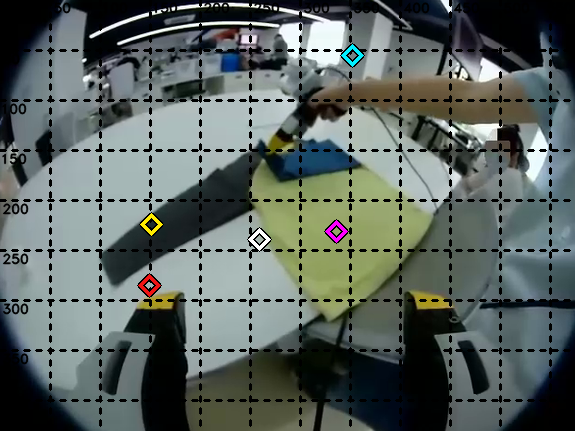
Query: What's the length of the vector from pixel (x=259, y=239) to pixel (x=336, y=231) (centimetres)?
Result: 13.6 cm
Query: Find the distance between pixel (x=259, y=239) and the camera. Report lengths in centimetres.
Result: 31.7 cm
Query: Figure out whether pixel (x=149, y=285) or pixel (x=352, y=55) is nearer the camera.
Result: Pixel (x=149, y=285)
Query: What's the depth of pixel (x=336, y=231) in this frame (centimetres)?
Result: 34.1 cm
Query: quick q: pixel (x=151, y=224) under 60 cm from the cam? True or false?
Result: True
